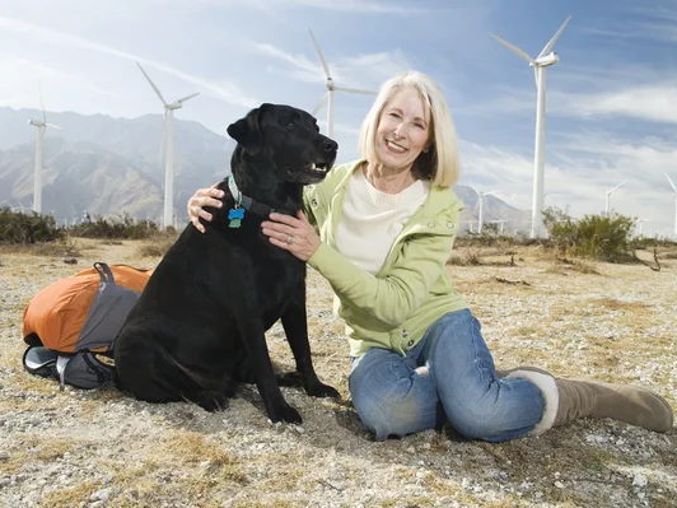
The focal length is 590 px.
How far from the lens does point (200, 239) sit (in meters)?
2.85

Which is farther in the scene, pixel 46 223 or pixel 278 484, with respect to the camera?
pixel 46 223

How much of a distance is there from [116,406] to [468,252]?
10013 mm

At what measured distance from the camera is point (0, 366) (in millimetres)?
3654

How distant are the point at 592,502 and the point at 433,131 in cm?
178

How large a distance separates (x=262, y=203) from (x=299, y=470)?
3.87ft

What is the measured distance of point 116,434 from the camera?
8.47ft

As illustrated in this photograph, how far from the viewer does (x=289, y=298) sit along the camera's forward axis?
9.20 feet

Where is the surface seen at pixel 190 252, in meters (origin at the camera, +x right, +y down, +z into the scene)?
(-0.72, -0.01, 2.88)

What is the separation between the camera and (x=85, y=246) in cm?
1379

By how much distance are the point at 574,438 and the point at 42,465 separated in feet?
7.28

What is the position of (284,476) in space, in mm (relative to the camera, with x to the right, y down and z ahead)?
(-198, 818, 2176)

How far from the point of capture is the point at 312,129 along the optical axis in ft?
9.61

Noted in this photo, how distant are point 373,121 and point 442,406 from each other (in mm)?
1430

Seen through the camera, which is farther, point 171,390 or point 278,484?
point 171,390

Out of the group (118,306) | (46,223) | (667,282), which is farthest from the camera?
(46,223)

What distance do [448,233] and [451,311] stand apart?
1.26 ft

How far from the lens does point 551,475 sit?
7.50ft

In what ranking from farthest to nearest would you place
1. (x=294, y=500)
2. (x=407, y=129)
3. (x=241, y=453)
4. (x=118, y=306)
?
1. (x=118, y=306)
2. (x=407, y=129)
3. (x=241, y=453)
4. (x=294, y=500)

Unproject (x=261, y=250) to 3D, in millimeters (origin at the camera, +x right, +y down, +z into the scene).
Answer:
(-346, -17, 2667)

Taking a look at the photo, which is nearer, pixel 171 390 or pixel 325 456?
pixel 325 456

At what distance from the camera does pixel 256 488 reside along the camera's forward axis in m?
2.08

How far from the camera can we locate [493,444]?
2.58 meters
